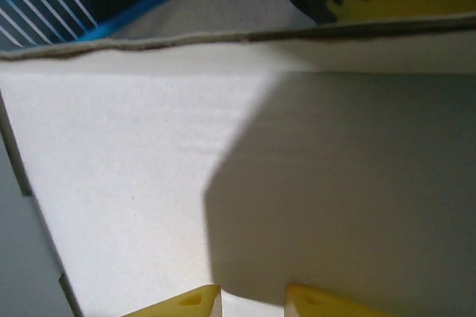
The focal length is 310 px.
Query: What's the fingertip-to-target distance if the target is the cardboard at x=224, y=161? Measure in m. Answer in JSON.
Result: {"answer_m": 0.044}
